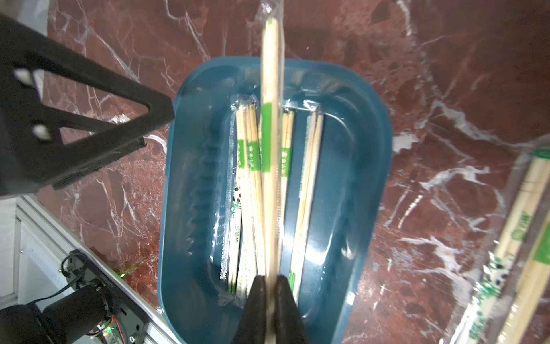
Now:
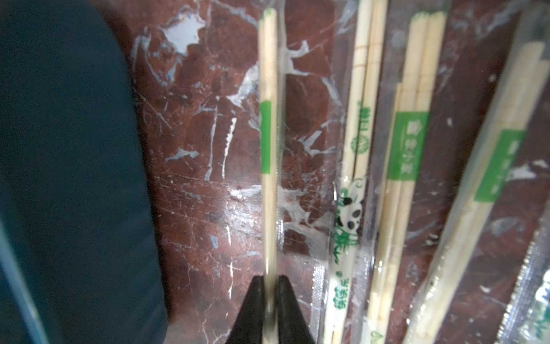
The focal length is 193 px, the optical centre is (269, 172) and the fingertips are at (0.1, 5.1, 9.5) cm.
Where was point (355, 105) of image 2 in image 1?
[520, 212]
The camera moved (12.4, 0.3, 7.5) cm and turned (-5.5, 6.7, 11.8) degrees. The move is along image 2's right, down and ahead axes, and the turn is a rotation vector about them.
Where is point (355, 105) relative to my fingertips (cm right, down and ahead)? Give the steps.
In image 1: (520, 212)
Lens distortion: small
Corrected for the turn = (520, 212) rotated by (5.5, -6.7, -11.8) degrees = (467, 146)
Parallax in x = 467 - 355 = 112 px
Pixels from centre = 467 - 269 = 198 px
Depth = (focal length × move right - pixels from centre × move ahead) / parallax = (193 × 12.4 - 198 × 7.5) / 112 = (2393.2 - 1485) / 112 = 908.2 / 112 = 8.1 cm
Right of the camera ≈ 3.6 cm
Down from the camera ≈ -2.6 cm
From the fingertips = (right, down, depth) - fingertips = (3.6, -2.6, 8.1) - (0.1, 5.1, 9.5) = (3.5, -7.7, -1.4) cm
Between the fingers? no
